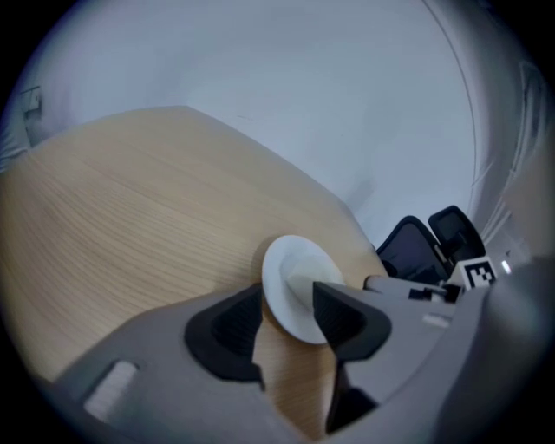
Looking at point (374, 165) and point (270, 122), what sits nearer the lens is point (270, 122).
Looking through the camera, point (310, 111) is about 37.2 cm away.
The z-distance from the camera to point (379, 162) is 49.6 cm.
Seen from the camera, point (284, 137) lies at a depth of 42.4 cm.
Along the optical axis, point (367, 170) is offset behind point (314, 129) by 10.6 cm.
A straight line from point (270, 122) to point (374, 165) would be 49.2 cm long.
